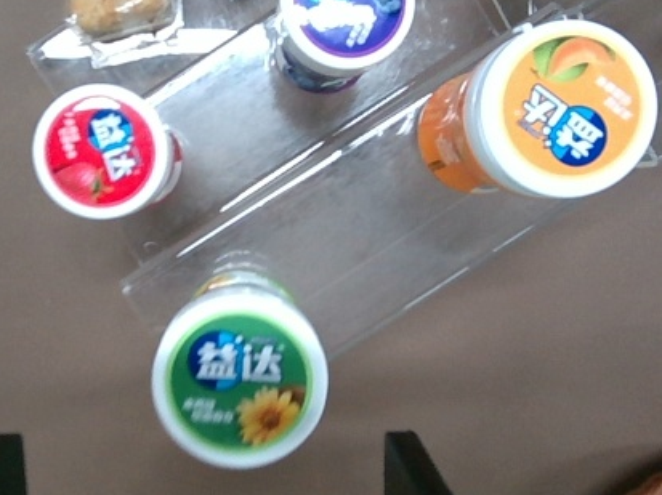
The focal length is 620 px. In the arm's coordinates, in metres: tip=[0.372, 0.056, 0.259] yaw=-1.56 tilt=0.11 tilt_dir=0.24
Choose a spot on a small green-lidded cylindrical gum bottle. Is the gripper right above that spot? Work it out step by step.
Small green-lidded cylindrical gum bottle: pixel (239, 378)
Where the gripper would land: (220, 398)
Gap right in the image: about 0.006 m
Gap up in the image: about 0.006 m
Image right, in the arm's axes = (cos(yaw), sin(yaw)) = (cos(-1.56), sin(-1.56)) = (0.011, -1.000)
Image up, in the arm's axes = (-sin(yaw), cos(yaw)) = (1.000, 0.011)
Move = gap right * image right + gap up * image up = 0.006 * (0.011, -1.000) + 0.006 * (1.000, 0.011) = (0.006, -0.006) m
Target = tip + move = (0.372, 0.056) + (0.006, -0.006) = (0.378, 0.050) m
Length of the move = sqrt(0.006^2 + (-0.006)^2) = 0.008 m
Lined up (within 0.02 m)? 0.008 < 0.02, so yes
